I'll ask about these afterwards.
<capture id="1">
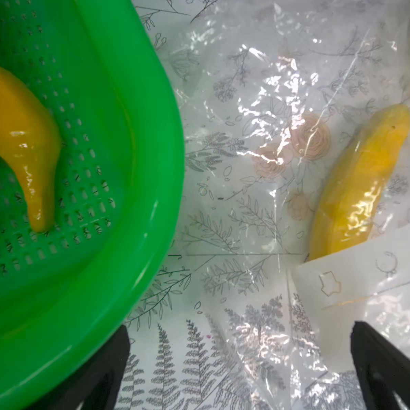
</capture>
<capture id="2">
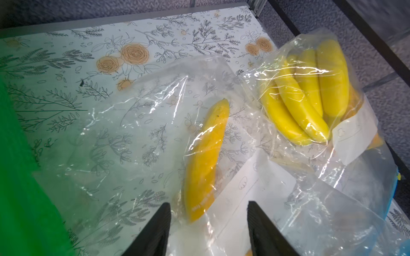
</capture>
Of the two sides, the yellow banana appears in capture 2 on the right.
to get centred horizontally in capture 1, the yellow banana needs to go left.
